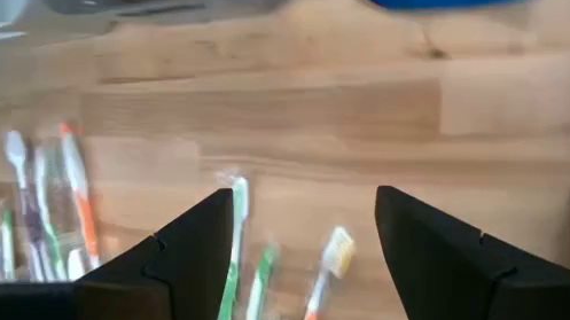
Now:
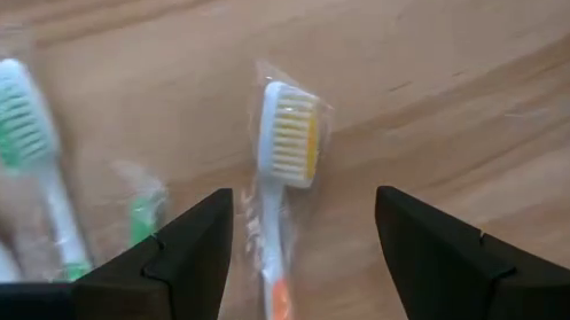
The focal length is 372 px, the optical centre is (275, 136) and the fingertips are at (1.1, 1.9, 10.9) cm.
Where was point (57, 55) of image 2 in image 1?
[260, 181]
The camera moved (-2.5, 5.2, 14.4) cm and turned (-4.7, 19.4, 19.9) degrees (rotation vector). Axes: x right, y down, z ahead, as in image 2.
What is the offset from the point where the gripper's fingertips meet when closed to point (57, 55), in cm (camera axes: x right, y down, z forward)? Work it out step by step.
Same point in image 1: (260, 181)
Lens distortion: small
With the camera's turn undone = (260, 181) rotated by (4.7, -19.4, -19.9) degrees = (143, 178)
Disparity in y = 178 - 55 = 123 px
Pixels from centre = 178 - 136 = 42 px
Depth = (focal length * move down - pixels from centre * move ahead) / disparity = (372 * 5.2 - 42 * 14.4) / 123 = (1934.4 - 604.8) / 123 = 1329.6 / 123 = 10.8 cm
Right of the camera = (x - centre x) * depth / focal length = (57 - 275) * 10.8 / 372 = -6.3 cm
Down from the camera = (y - centre y) * depth / focal length = (55 - 136) * 10.8 / 372 = -2.4 cm
Offset = (right, down, depth) - fingertips = (-6.3, -2.4, 10.8) - (1.1, 1.9, 10.9) = (-7.4, -4.3, -0.1) cm
Between the fingers? no
